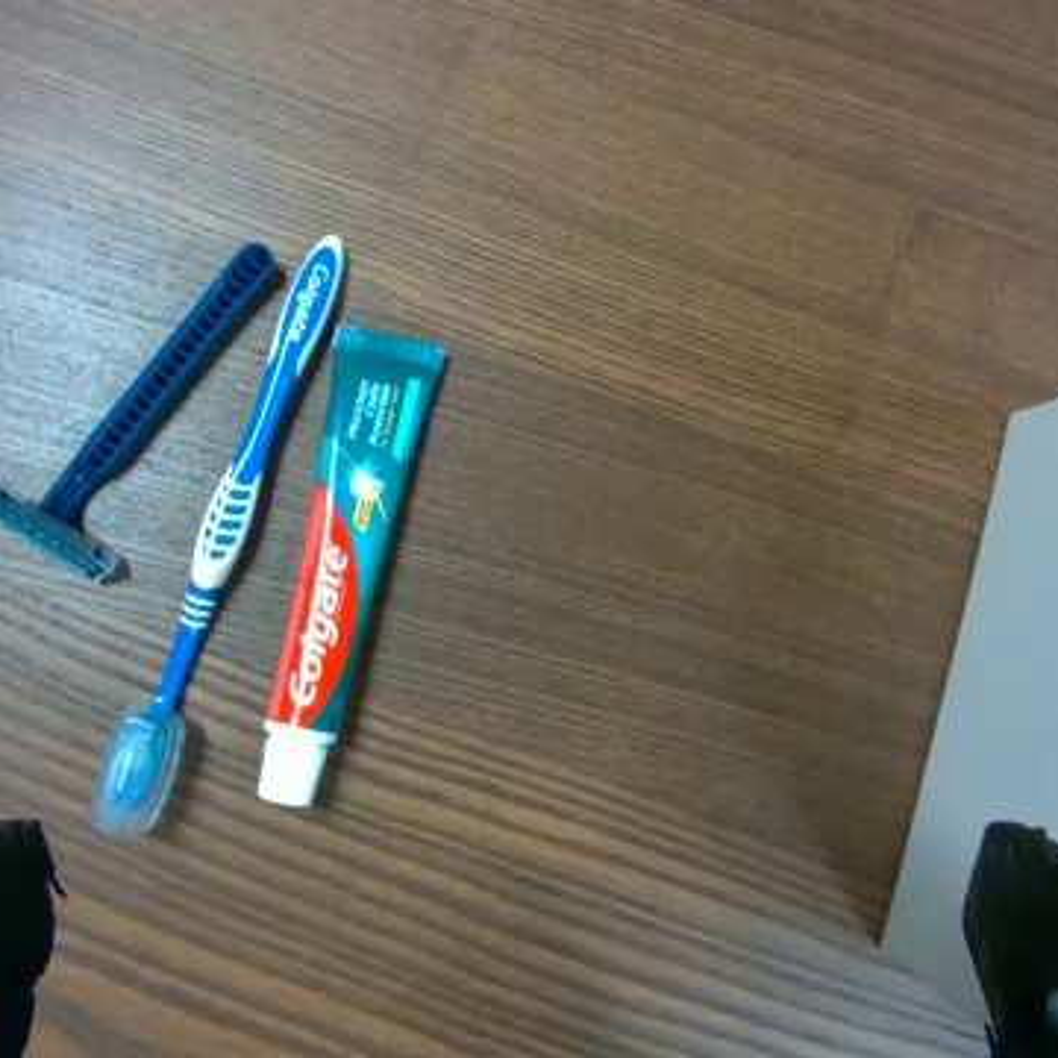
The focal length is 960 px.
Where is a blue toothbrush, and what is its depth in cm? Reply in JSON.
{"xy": [151, 733], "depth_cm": 27.2}
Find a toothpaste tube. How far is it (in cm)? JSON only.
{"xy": [386, 368], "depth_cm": 29.5}
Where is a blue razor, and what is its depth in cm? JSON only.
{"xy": [48, 524], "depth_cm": 27.6}
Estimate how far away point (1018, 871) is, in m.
0.09
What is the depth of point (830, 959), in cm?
30.1
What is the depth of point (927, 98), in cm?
33.1
